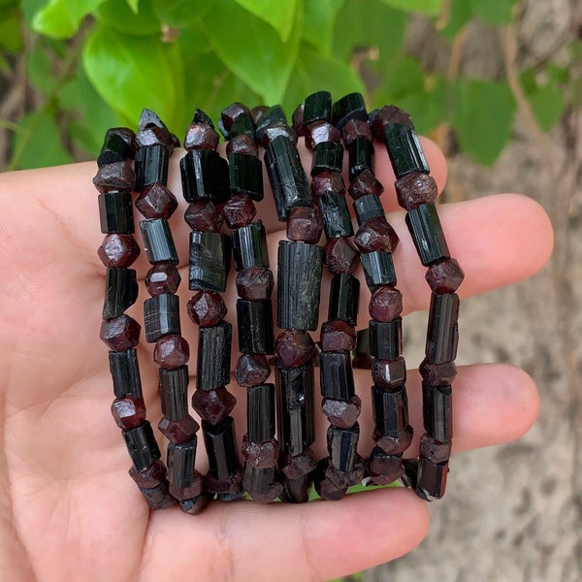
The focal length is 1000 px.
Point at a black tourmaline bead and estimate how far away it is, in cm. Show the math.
Location: (295, 407)
Edges: (295, 368), (295, 454)
Span in pixels = 454 - 368 = 86 px
Physical span ≈ 1.8 cm
Depth = focal length * physical span / span in pixels = 1000 * 1.8 / 86 = 20.9 cm
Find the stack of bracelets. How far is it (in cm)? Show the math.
Location: (294, 304)
Edges: (244, 106), (300, 501)
Span in pixels = sqrt((300 - 244)^2 + (501 - 106)^2) = 399 px
Physical span ≈ 8.5 cm
Depth = focal length * physical span / span in pixels = 1000 * 8.5 / 399 = 21.3 cm
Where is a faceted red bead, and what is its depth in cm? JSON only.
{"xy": [118, 250], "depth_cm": 21.2}
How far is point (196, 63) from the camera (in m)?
0.225
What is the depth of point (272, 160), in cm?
21.5
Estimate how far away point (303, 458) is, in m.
0.215
